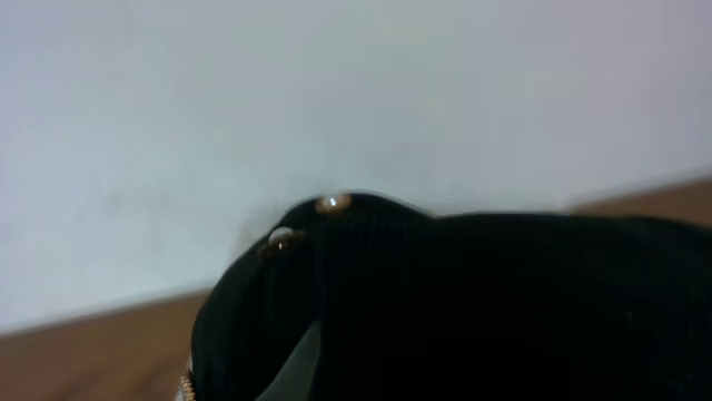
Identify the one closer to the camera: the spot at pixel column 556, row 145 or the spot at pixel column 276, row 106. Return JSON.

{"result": "spot at pixel column 276, row 106"}

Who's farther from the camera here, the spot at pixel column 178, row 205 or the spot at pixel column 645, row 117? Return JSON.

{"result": "spot at pixel column 645, row 117"}

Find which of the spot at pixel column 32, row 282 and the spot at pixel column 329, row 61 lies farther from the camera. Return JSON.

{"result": "spot at pixel column 32, row 282"}

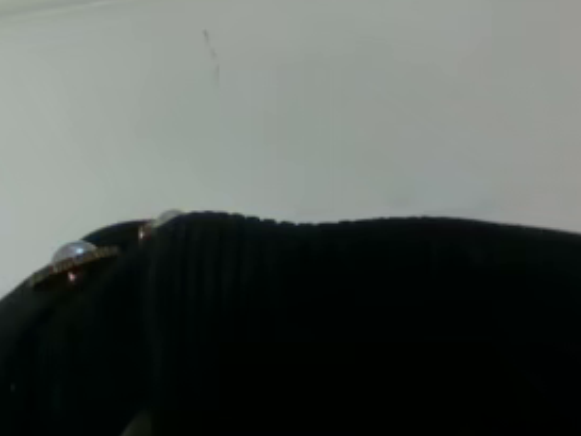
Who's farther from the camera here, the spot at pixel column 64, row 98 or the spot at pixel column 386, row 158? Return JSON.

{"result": "spot at pixel column 386, row 158"}

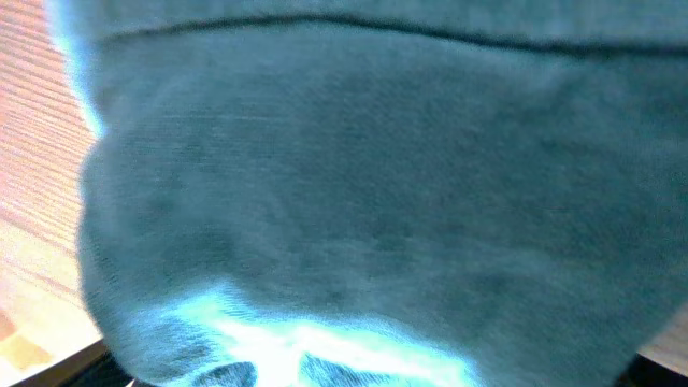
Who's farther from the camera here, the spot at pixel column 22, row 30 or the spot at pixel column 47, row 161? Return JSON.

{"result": "spot at pixel column 47, row 161"}

